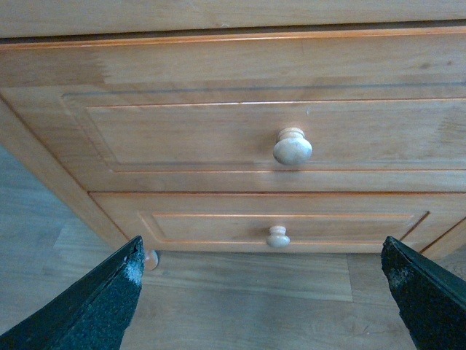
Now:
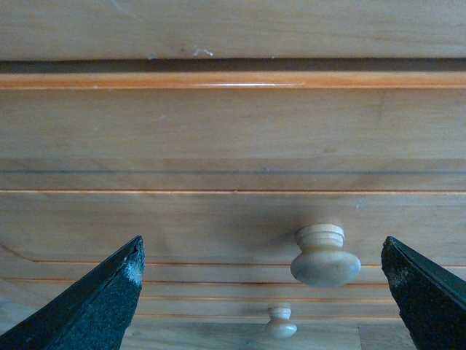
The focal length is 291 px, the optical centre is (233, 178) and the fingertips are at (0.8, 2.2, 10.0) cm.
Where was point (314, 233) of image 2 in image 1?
[286, 131]
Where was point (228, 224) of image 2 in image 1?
[237, 129]
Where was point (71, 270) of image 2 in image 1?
[136, 181]
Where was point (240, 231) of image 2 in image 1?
[245, 135]
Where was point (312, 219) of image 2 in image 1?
[285, 123]
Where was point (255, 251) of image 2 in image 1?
[255, 154]
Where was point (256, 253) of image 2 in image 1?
[255, 156]
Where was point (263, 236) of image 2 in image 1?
[259, 138]
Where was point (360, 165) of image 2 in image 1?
[303, 82]
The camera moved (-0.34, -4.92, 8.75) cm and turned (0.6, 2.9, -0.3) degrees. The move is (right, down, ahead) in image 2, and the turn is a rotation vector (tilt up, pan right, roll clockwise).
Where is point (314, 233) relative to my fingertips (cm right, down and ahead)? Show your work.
In image 1: (286, 131)
Lens distortion: small
Without the rotation = (286, 131) rotated by (-0.6, -2.9, 0.3) degrees = (271, 135)
Parallax in y = 135 − 233 = -98 px
Pixels from centre = 135 − 178 = -43 px
Depth = (focal length × move down − pixels from centre × move ahead) ÷ parallax = (291 × (-4.92) − (-43) × 8.75) ÷ (-98) = (-1431.72 − (-376.25)) ÷ (-98) = -1055.47 ÷ (-98) = 10.8 cm
Right of the camera = (x − centre x) × depth ÷ focal length = (314 − 233) × 10.8 ÷ 291 = 3.0 cm
Down from the camera = (y − centre y) × depth ÷ focal length = (233 − 178) × 10.8 ÷ 291 = 2.0 cm
From the fingertips = (right, down, depth) − fingertips = (3.0, 2.0, 10.8) − (0.8, 2.2, 10.0) = (2.2, -0.2, 0.8) cm
Between the fingers? maybe
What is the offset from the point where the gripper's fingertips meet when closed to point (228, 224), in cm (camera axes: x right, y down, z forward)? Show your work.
In image 1: (237, 129)
Lens distortion: small
Without the rotation = (237, 129) rotated by (-0.6, -2.9, 0.3) degrees = (223, 132)
Parallax in y = 132 − 224 = -92 px
Pixels from centre = 132 − 178 = -46 px
Depth = (focal length × move down − pixels from centre × move ahead) ÷ parallax = (291 × (-4.92) − (-46) × 8.75) ÷ (-92) = (-1431.72 − (-402.5)) ÷ (-92) = -1029.22 ÷ (-92) = 11.2 cm
Right of the camera = (x − centre x) × depth ÷ focal length = (228 − 233) × 11.2 ÷ 291 = -0.2 cm
Down from the camera = (y − centre y) × depth ÷ focal length = (224 − 178) × 11.2 ÷ 291 = 1.8 cm
From the fingertips = (right, down, depth) − fingertips = (-0.2, 1.8, 11.2) − (0.8, 2.2, 10.0) = (-1.0, -0.4, 1.2) cm
Between the fingers? maybe
